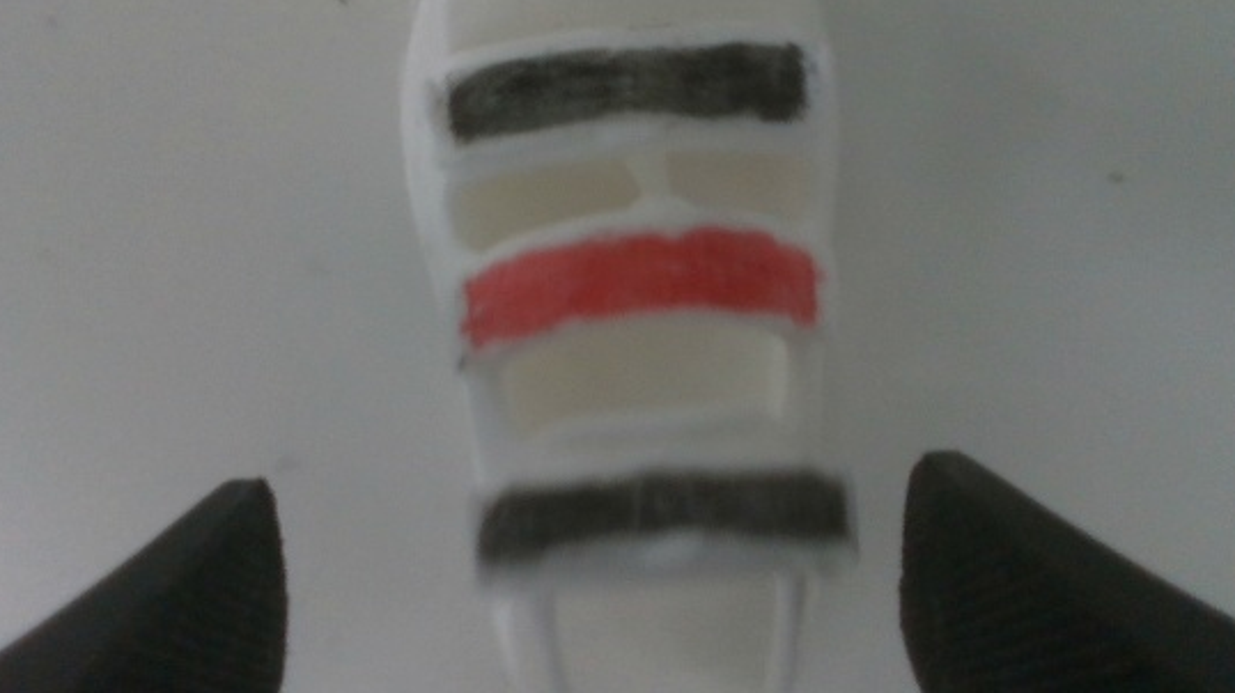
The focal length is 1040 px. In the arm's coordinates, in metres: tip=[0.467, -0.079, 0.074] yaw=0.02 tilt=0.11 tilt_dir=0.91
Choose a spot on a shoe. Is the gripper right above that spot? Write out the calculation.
Shoe: pixel (625, 260)
Where the gripper would land: (600, 524)
Gap right in the image ≈ 0.005 m
Gap up in the image ≈ 0.030 m
Image right, in the arm's axes = (cos(yaw), sin(yaw)) = (cos(0.02), sin(0.02)) = (1.000, 0.020)
Image up, in the arm's axes = (-sin(yaw), cos(yaw)) = (-0.020, 1.000)
Move = gap right * image right + gap up * image up = 0.005 * (1.000, 0.020) + 0.030 * (-0.020, 1.000) = (0.004, 0.030) m
New position = tip + move = (0.467, -0.079) + (0.004, 0.030) = (0.471, -0.049) m
Distance to move = sqrt(0.004^2 + 0.030^2) = 0.030 m
Lined up (within 0.02 m)? 0.030 >= 0.02, so no
